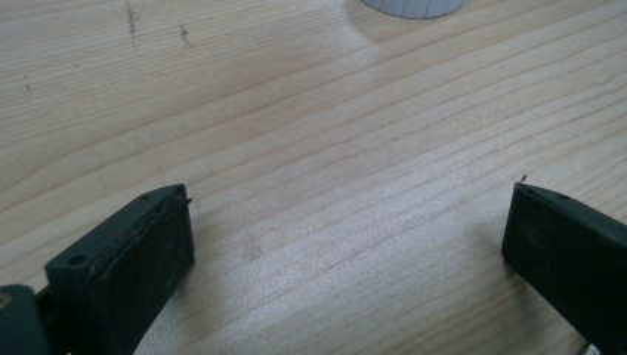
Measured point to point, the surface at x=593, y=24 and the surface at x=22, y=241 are 23.2 centimetres apart.
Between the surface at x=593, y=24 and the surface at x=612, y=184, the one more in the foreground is the surface at x=612, y=184.
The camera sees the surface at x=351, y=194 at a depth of 10.4 centimetres.
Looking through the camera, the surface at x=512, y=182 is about 10.6 centimetres away.
